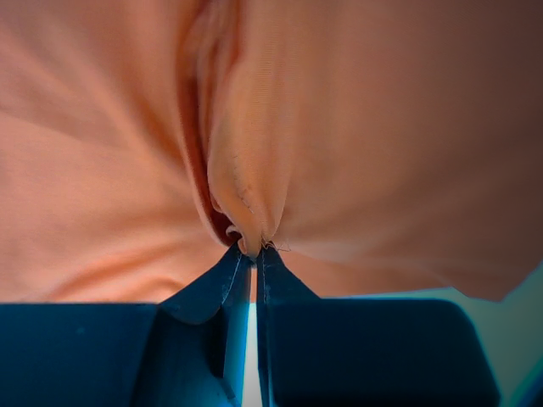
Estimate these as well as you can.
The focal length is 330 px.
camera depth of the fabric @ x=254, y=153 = 14.3 cm
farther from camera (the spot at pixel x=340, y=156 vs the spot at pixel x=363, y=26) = The spot at pixel x=340, y=156
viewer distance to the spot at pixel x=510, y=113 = 15.1 cm
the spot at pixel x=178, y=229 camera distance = 16.8 cm
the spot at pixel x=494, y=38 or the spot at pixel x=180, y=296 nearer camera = The spot at pixel x=180, y=296
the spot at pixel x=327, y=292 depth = 20.4 cm
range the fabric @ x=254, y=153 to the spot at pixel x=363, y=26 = 6.5 cm
